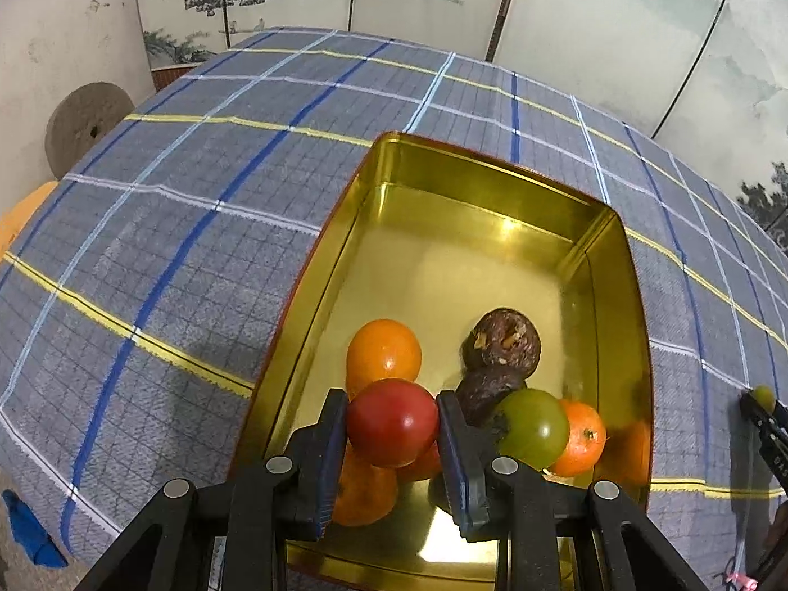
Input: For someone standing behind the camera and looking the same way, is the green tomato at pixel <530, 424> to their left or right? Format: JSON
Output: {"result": "right"}
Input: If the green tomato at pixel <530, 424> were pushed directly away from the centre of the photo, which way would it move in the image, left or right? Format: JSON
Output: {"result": "right"}
